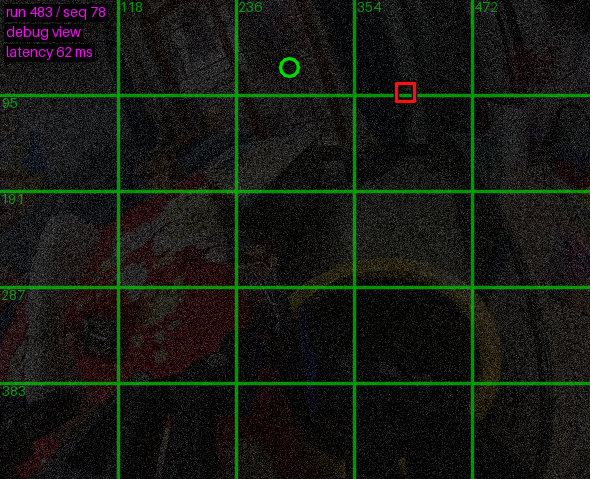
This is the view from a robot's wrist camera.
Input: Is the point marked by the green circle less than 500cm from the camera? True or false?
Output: true
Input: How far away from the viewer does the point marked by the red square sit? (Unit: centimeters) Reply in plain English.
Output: 153cm from the camera.
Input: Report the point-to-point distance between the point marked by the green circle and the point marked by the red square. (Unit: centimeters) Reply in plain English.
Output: 104cm
